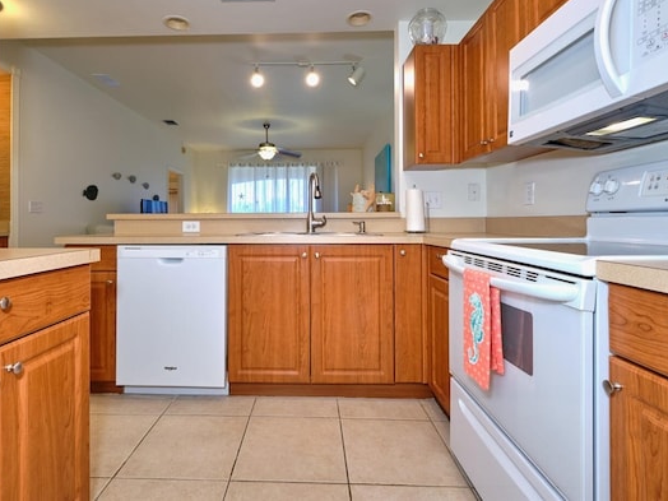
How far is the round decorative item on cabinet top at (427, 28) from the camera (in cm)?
225.0
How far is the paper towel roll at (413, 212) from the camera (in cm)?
226.8
